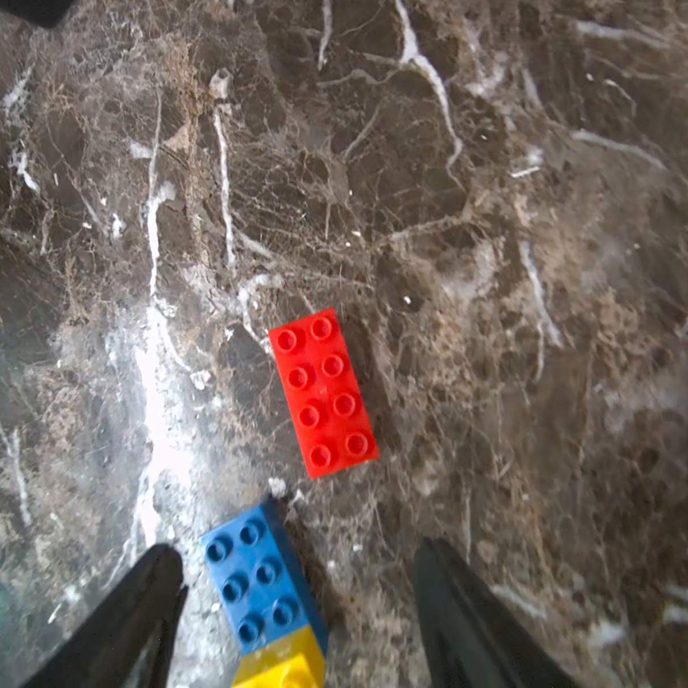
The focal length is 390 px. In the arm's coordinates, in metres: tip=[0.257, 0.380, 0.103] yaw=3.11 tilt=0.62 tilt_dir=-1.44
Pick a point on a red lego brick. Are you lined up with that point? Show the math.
Red lego brick: at (328, 414)
Where the gripper would land, going straight down: (322, 485)
Gap right in the picture ≈ 0.004 m
Gap up in the picture ≈ 0.032 m
Picture right, in the arm's axes = (cos(yaw), sin(yaw)) = (cos(3.11), sin(3.11)) = (-1.000, 0.032)
Picture up, in the arm's axes = (-sin(yaw), cos(yaw)) = (-0.032, -1.000)
Move = gap right · picture right + gap up · picture up = 0.004 · (-1.000, 0.032) + 0.032 · (-0.032, -1.000) = (-0.005, -0.032) m
Target = tip + move = (0.257, 0.380) + (-0.005, -0.032) = (0.252, 0.348) m
Length of the move = √((-0.005)² + (-0.032)²) = 0.032 m
Lined up (within 0.02 m)? 0.032 ≥ 0.02, so no
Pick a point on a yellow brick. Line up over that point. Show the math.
Yellow brick: at (286, 665)
Where the gripper would land, going straight down: (322, 485)
Gap right in the picture ≈ -0.011 m
Gap up in the picture ≈ -0.052 m
Picture right, in the arm's axes = (cos(yaw), sin(yaw)) = (cos(3.11), sin(3.11)) = (-1.000, 0.032)
Picture up, in the arm's axes = (-sin(yaw), cos(yaw)) = (-0.032, -1.000)
Move = gap right · picture right + gap up · picture up = -0.011 · (-1.000, 0.032) + (-0.052) · (-0.032, -1.000) = (0.013, 0.052) m
Target = tip + move = (0.257, 0.380) + (0.013, 0.052) = (0.270, 0.432) m
Length of the move = √(0.013² + 0.052²) = 0.054 m
Lined up before moving (within 0.02 m)? 0.054 ≥ 0.02, so no
